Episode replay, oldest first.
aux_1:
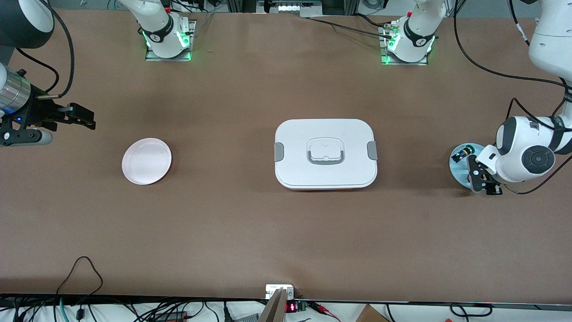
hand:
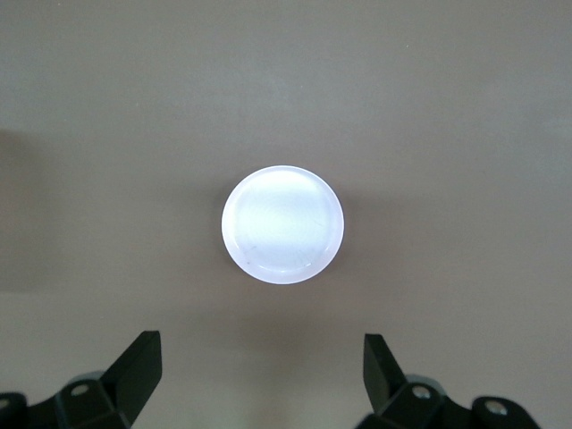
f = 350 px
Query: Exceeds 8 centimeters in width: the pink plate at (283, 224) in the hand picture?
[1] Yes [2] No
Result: [1] Yes
